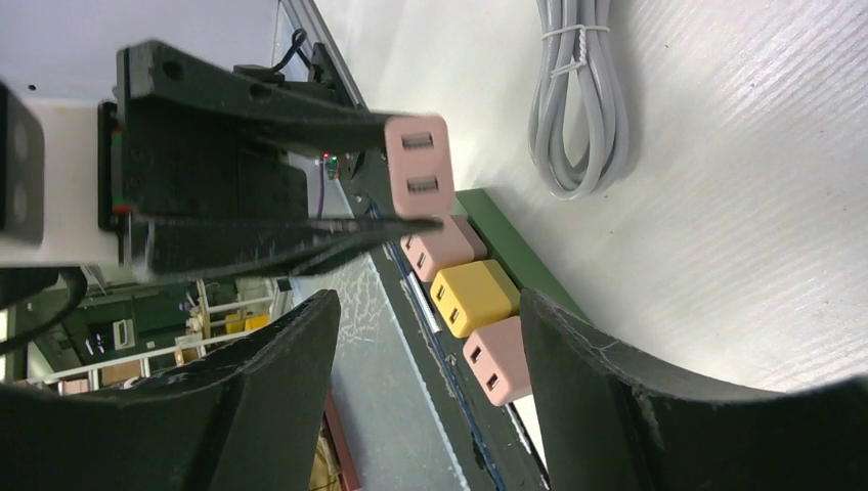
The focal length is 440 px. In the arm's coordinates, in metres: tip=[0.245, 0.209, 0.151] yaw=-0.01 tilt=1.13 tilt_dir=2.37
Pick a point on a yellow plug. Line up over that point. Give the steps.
Yellow plug: at (474, 292)
Going straight down, the gripper lands at: (664, 246)
Gap right in the image ≈ -0.079 m
Gap up in the image ≈ -0.035 m
Image right, in the arm's axes = (cos(yaw), sin(yaw)) = (cos(-0.01), sin(-0.01)) = (1.000, -0.010)
Image up, in the arm's axes = (-sin(yaw), cos(yaw)) = (0.010, 1.000)
Move = gap right × image right + gap up × image up = -0.079 × (1.000, -0.010) + (-0.035) × (0.010, 1.000) = (-0.079, -0.034) m
Target = tip + move = (0.245, 0.209) + (-0.079, -0.034) = (0.166, 0.175) m
Length of the move = √((-0.079)² + (-0.034)²) = 0.086 m
Already lined up (within 0.02 m)? 0.086 ≥ 0.02, so no
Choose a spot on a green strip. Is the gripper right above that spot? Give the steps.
Green strip: at (528, 273)
Going straight down, the gripper lands at: (664, 246)
Gap right in the image ≈ -0.079 m
Gap up in the image ≈ -0.030 m
Image right, in the arm's axes = (cos(yaw), sin(yaw)) = (cos(-0.01), sin(-0.01)) = (1.000, -0.010)
Image up, in the arm's axes = (-sin(yaw), cos(yaw)) = (0.010, 1.000)
Move = gap right × image right + gap up × image up = -0.079 × (1.000, -0.010) + (-0.030) × (0.010, 1.000) = (-0.079, -0.029) m
Target = tip + move = (0.245, 0.209) + (-0.079, -0.029) = (0.166, 0.180) m
Length of the move = √((-0.079)² + (-0.029)²) = 0.084 m
Lined up (within 0.02 m)? 0.084 ≥ 0.02, so no
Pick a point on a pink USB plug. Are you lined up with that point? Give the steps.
Pink USB plug: at (417, 135)
Going straight down, the gripper lands at: (664, 246)
Gap right in the image ≈ -0.037 m
Gap up in the image ≈ 0.055 m
Image right, in the arm's axes = (cos(yaw), sin(yaw)) = (cos(-0.01), sin(-0.01)) = (1.000, -0.010)
Image up, in the arm's axes = (-sin(yaw), cos(yaw)) = (0.010, 1.000)
Move = gap right × image right + gap up × image up = -0.037 × (1.000, -0.010) + 0.055 × (0.010, 1.000) = (-0.036, 0.055) m
Target = tip + move = (0.245, 0.209) + (-0.036, 0.055) = (0.209, 0.264) m
Length of the move = √((-0.036)² + 0.055²) = 0.066 m
Lined up (within 0.02 m)? 0.066 ≥ 0.02, so no
